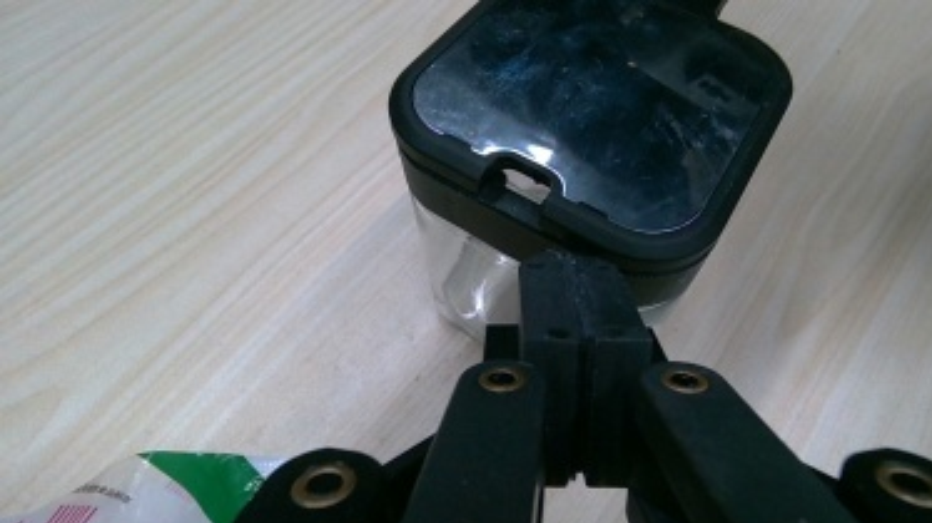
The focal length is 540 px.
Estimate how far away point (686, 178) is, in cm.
10.5
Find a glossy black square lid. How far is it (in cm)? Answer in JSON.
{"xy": [619, 98], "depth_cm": 11.3}
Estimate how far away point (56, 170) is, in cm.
20.5
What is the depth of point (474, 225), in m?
0.105
